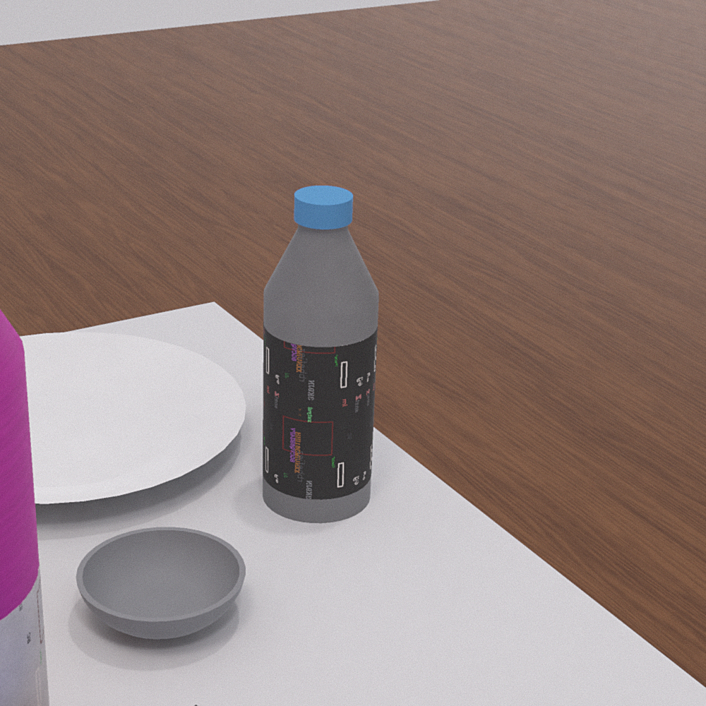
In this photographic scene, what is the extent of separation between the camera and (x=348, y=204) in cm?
75.4

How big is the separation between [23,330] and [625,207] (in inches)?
63.34

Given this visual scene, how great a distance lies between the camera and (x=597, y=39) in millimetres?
5462

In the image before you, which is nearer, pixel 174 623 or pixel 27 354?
pixel 174 623

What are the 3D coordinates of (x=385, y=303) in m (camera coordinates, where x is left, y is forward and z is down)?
(-0.070, 3.192, -0.105)

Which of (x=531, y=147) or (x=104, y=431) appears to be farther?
(x=531, y=147)

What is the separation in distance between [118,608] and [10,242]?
2832 mm

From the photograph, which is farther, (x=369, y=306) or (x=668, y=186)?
(x=668, y=186)

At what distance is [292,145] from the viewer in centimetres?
418.2

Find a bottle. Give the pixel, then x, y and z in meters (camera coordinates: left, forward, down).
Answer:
[319,366], at (0.017, 0.768, 0.007)

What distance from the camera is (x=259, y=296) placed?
320.5cm

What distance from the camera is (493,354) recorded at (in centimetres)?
297.8

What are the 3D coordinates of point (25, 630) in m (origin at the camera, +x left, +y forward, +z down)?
(0.105, 0.476, 0.089)

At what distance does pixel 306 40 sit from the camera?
208.76 inches

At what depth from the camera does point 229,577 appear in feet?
2.41

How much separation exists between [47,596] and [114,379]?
8.96 inches

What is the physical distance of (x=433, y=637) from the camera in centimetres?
71.9

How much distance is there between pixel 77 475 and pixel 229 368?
16.8cm
